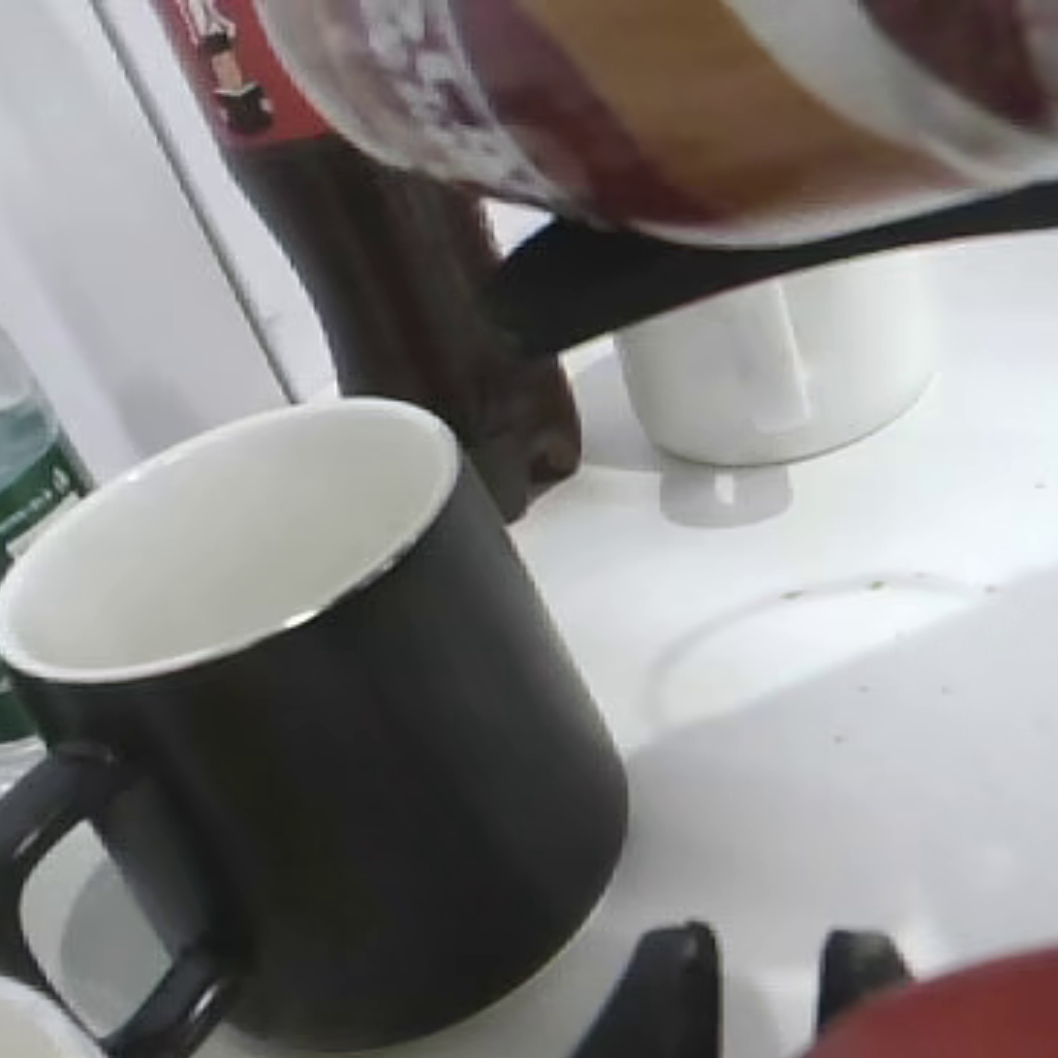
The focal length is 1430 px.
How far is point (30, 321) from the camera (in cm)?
32.6
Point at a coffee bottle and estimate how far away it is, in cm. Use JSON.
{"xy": [393, 254], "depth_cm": 27.7}
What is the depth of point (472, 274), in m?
0.29
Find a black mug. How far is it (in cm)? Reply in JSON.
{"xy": [303, 690], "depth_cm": 18.1}
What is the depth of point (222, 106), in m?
0.26
